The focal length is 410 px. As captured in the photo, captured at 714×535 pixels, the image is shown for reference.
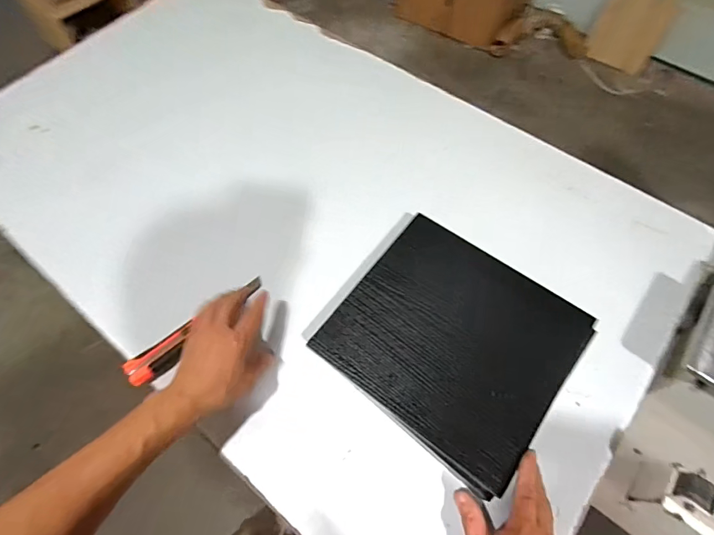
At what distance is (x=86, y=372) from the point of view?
61.87 inches

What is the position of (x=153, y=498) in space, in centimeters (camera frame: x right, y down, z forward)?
(-62.3, 70.6, 125.2)

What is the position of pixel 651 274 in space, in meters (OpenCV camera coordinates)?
(0.435, 0.010, 0.604)

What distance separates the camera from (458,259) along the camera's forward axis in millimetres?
551

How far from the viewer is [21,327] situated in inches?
62.96

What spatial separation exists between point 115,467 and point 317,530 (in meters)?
0.23

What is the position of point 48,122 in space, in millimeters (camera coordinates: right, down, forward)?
(-551, -258, 731)

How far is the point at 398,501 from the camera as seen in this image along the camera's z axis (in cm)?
48.1

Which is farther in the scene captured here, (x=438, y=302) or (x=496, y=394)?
(x=438, y=302)

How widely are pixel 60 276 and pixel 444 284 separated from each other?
567 millimetres

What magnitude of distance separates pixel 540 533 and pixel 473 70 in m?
2.45

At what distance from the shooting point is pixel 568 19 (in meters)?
2.30

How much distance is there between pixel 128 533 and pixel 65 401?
0.57m

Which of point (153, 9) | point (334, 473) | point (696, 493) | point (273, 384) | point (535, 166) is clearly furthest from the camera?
point (153, 9)

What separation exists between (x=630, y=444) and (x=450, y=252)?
0.51 metres

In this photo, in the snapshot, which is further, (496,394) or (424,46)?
(424,46)

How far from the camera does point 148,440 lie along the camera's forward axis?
0.40 m

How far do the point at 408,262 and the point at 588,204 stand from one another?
328 millimetres

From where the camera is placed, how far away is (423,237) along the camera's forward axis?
57.7 cm

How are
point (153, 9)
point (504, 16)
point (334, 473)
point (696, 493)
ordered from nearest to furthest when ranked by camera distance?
point (696, 493)
point (334, 473)
point (153, 9)
point (504, 16)

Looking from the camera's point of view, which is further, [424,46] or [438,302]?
[424,46]

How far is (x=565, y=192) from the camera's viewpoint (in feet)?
2.22

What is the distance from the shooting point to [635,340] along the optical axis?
1.827 ft
